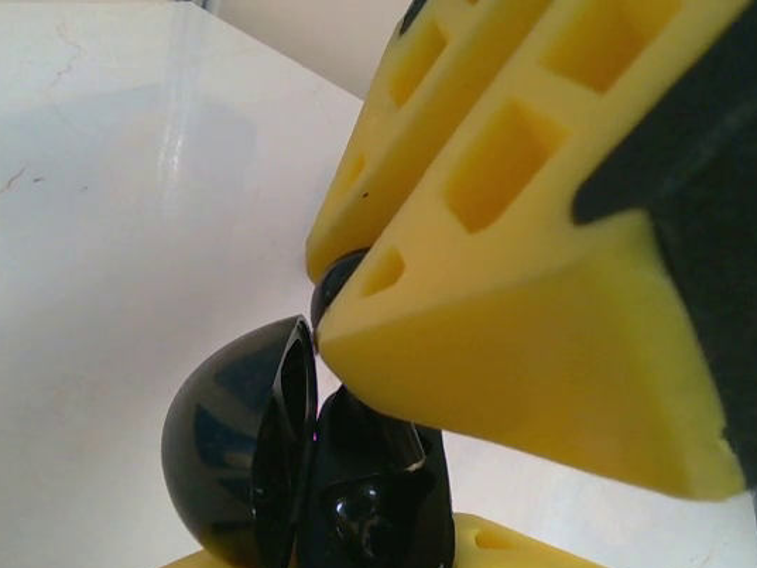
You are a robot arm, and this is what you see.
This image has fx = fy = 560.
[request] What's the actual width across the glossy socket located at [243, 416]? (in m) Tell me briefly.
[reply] The estimated width of the glossy socket located at [243, 416] is 0.021 metres.
